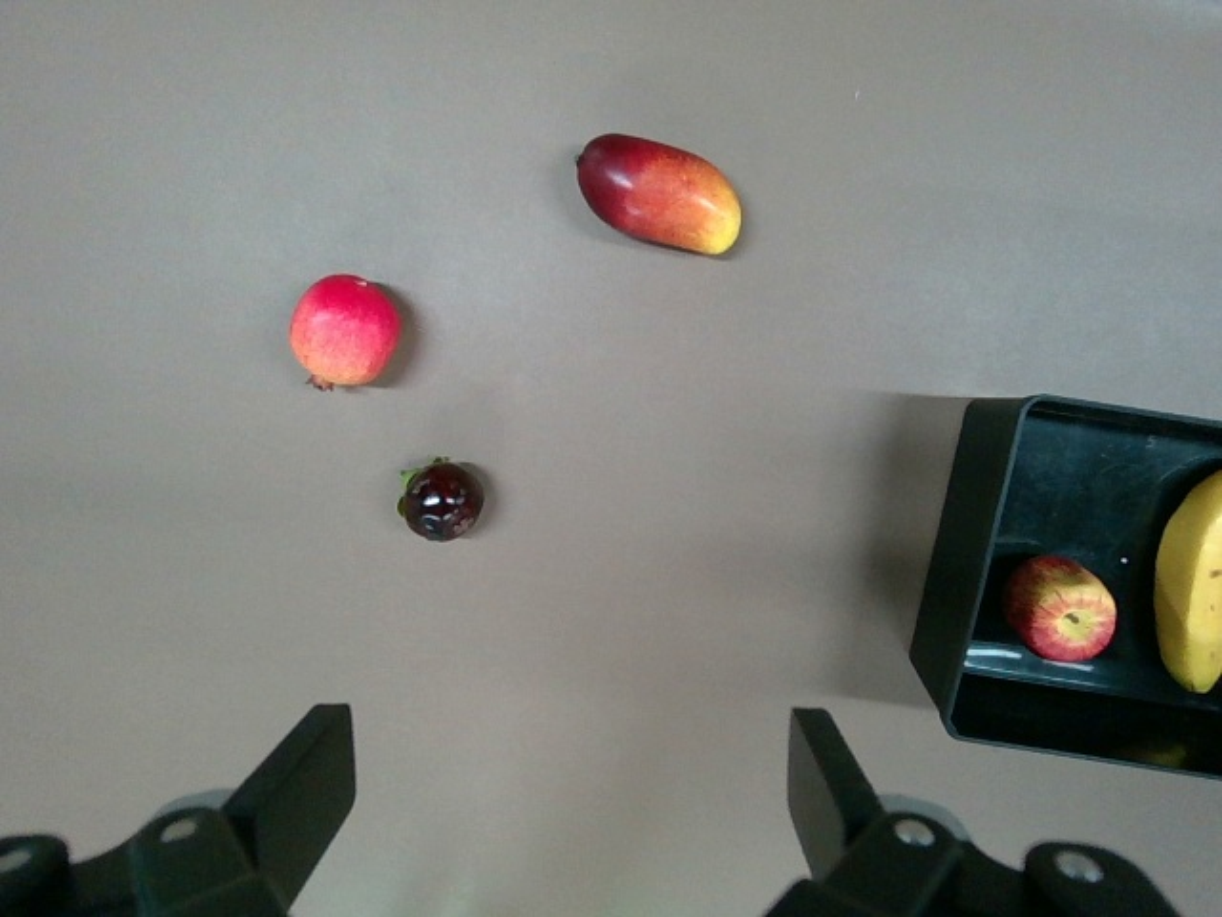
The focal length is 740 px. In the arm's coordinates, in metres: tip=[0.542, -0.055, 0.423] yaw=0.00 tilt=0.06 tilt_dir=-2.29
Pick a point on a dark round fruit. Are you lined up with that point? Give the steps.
Dark round fruit: pixel (442, 501)
Spot straight below the gripper: (626, 473)
Gap right in the image ≈ -0.135 m
Gap up in the image ≈ -0.012 m
Image right, in the arm's axes = (cos(yaw), sin(yaw)) = (cos(0.00), sin(0.00)) = (1.000, 0.000)
Image up, in the arm's axes = (-sin(yaw), cos(yaw)) = (0.000, 1.000)
Move = gap right × image right + gap up × image up = -0.135 × (1.000, 0.000) + (-0.012) × (0.000, 1.000) = (-0.135, -0.012) m
Target = tip + move = (0.542, -0.055) + (-0.135, -0.012) = (0.407, -0.067) m
Distance to move = √((-0.135)² + (-0.012)²) = 0.136 m
Lined up (within 0.02 m)? 0.136 ≥ 0.02, so no
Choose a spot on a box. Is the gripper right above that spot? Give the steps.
Box: pixel (978, 553)
Spot straight below the gripper: (626, 473)
Gap right in the image ≈ 0.240 m
Gap up in the image ≈ -0.044 m
Image right, in the arm's axes = (cos(yaw), sin(yaw)) = (cos(0.00), sin(0.00)) = (1.000, 0.000)
Image up, in the arm's axes = (-sin(yaw), cos(yaw)) = (0.000, 1.000)
Move = gap right × image right + gap up × image up = 0.240 × (1.000, 0.000) + (-0.044) × (0.000, 1.000) = (0.240, -0.044) m
Target = tip + move = (0.542, -0.055) + (0.240, -0.044) = (0.782, -0.099) m
Distance to move = √(0.240² + (-0.044)²) = 0.244 m
Lined up (within 0.02 m)? 0.244 ≥ 0.02, so no
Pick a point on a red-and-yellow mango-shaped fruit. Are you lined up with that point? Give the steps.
Red-and-yellow mango-shaped fruit: pixel (659, 191)
Spot straight below the gripper: (626, 473)
Gap right in the image ≈ 0.027 m
Gap up in the image ≈ 0.200 m
Image right, in the arm's axes = (cos(yaw), sin(yaw)) = (cos(0.00), sin(0.00)) = (1.000, 0.000)
Image up, in the arm's axes = (-sin(yaw), cos(yaw)) = (0.000, 1.000)
Move = gap right × image right + gap up × image up = 0.027 × (1.000, 0.000) + 0.200 × (0.000, 1.000) = (0.027, 0.200) m
Target = tip + move = (0.542, -0.055) + (0.027, 0.200) = (0.569, 0.145) m
Distance to move = √(0.027² + 0.200²) = 0.202 m
Lined up (within 0.02 m)? 0.202 ≥ 0.02, so no
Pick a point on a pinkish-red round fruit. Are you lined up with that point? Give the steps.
Pinkish-red round fruit: pixel (346, 331)
Spot straight below the gripper: (626, 473)
Gap right in the image ≈ -0.189 m
Gap up in the image ≈ 0.112 m
Image right, in the arm's axes = (cos(yaw), sin(yaw)) = (cos(0.00), sin(0.00)) = (1.000, 0.000)
Image up, in the arm's axes = (-sin(yaw), cos(yaw)) = (0.000, 1.000)
Move = gap right × image right + gap up × image up = -0.189 × (1.000, 0.000) + 0.112 × (0.000, 1.000) = (-0.189, 0.112) m
Target = tip + move = (0.542, -0.055) + (-0.189, 0.112) = (0.353, 0.057) m
Distance to move = √((-0.189)² + 0.112²) = 0.220 m
Lined up (within 0.02 m)? 0.220 ≥ 0.02, so no
